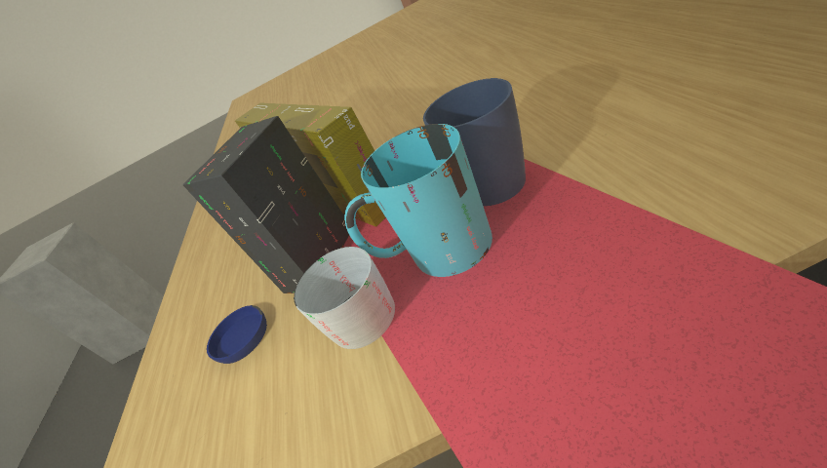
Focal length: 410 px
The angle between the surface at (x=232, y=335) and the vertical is 90°.
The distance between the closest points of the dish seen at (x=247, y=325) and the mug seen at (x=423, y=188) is 14 cm.
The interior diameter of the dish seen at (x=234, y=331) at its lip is 7 cm.
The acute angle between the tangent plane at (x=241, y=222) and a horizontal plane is 90°.
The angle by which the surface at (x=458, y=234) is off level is 88°.
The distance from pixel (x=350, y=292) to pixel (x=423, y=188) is 16 cm.
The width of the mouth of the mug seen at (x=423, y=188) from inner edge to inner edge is 9 cm.
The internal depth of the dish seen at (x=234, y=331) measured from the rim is 1 cm.
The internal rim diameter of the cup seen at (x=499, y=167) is 9 cm.
